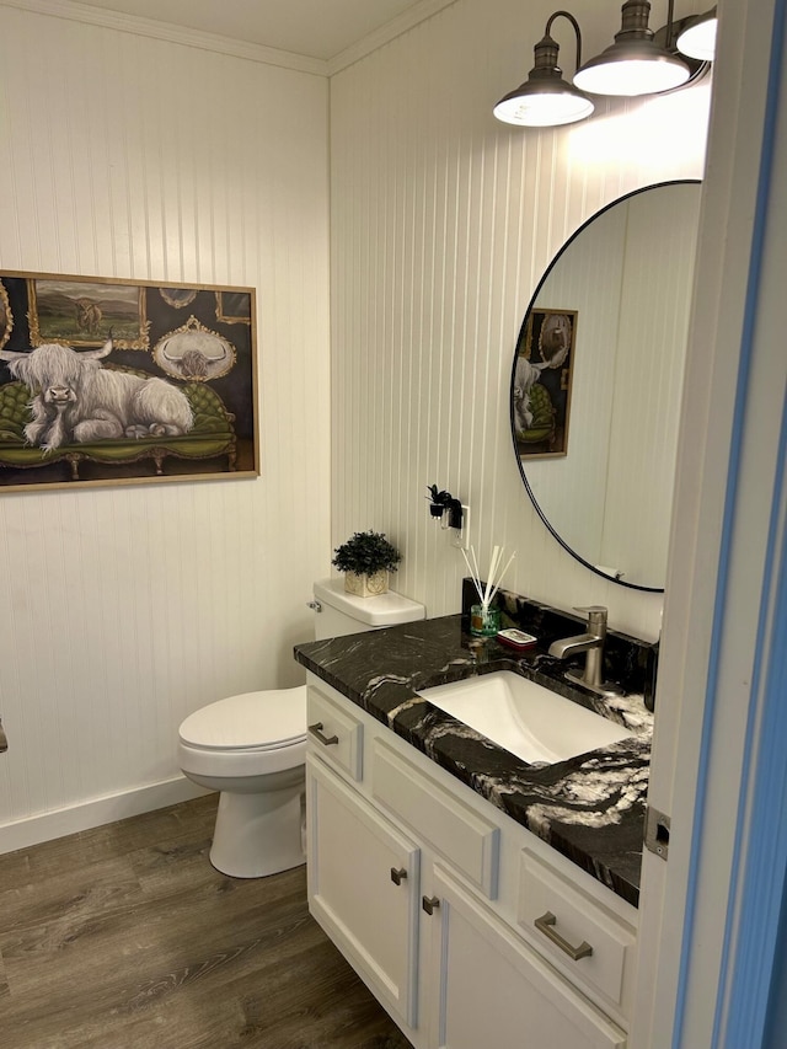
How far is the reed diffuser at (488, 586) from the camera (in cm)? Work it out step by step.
Edge pixels: (494, 546), (493, 635)
Actual size ≈ 24.2 cm
Size in pixels = √((494 − 493)² + (635 − 546)²) = 89 px
Focal length ≈ 800 px
Depth = focal length × actual size / size in pixels = 800 × 24.2 / 89 = 217.5 cm
